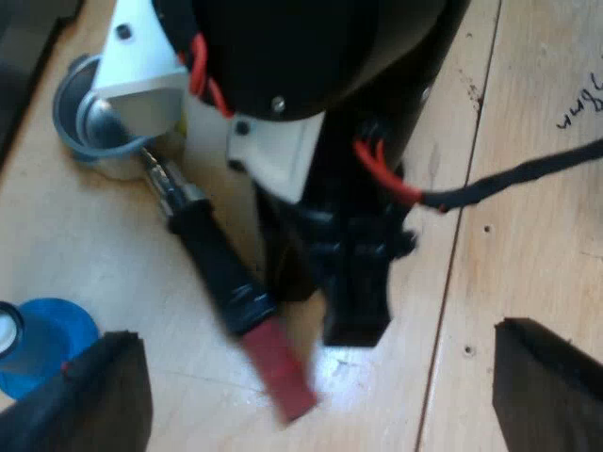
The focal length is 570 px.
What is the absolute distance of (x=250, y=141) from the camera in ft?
0.631

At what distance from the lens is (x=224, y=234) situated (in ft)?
0.947

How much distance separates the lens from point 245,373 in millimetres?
287

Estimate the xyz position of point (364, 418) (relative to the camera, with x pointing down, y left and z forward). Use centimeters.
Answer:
(8.9, -2.7, 28.6)

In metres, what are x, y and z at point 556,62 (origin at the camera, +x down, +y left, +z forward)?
(-0.111, -0.154, 0.359)

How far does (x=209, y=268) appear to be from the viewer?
0.276m

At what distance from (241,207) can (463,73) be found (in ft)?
0.524

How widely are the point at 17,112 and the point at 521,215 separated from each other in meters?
0.281

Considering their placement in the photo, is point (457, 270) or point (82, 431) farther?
point (457, 270)

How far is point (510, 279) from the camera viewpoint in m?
0.314

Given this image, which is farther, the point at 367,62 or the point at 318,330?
the point at 318,330

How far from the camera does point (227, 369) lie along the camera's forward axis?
0.286 m

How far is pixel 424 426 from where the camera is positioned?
288mm

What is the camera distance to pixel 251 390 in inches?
11.21

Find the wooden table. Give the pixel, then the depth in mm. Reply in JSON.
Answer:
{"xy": [528, 236], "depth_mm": 322}

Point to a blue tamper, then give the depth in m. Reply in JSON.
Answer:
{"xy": [42, 344], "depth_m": 0.240}

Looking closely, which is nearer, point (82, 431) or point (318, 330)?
point (82, 431)

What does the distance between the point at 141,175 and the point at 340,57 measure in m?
0.200

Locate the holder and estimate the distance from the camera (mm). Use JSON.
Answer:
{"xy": [103, 132], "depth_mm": 293}

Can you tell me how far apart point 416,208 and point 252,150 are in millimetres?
152
